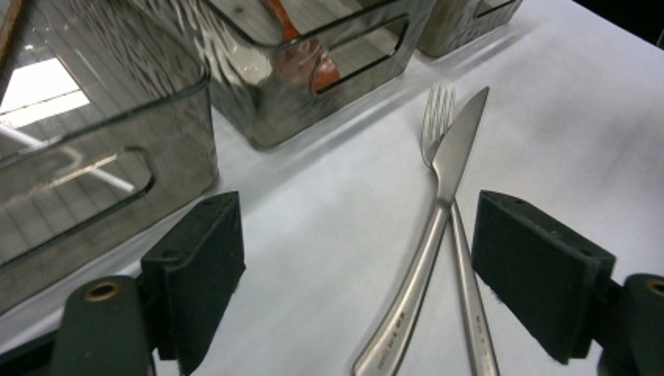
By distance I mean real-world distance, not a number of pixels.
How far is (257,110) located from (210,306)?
128mm

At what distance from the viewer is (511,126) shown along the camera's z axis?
0.27 meters

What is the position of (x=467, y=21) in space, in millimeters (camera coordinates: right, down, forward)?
(112, -137, 277)

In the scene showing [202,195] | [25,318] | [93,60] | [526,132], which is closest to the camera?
[25,318]

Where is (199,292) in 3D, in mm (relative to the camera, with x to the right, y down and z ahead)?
(-28, 22, 71)

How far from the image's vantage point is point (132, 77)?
22.1cm

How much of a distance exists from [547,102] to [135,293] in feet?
1.12

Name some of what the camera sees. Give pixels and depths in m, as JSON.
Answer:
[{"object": "fork", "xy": [436, 113], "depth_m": 0.259}, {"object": "knife", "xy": [458, 148], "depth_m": 0.231}]

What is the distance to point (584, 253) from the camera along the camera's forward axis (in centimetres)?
6.5

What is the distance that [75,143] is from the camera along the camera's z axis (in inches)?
4.30

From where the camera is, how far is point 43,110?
198 millimetres

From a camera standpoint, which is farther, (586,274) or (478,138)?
(478,138)

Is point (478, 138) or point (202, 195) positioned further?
point (478, 138)

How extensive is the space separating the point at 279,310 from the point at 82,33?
0.23m

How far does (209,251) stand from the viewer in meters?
0.07

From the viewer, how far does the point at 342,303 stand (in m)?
0.17

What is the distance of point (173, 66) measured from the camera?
0.16 meters

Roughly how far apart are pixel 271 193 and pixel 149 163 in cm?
7.2
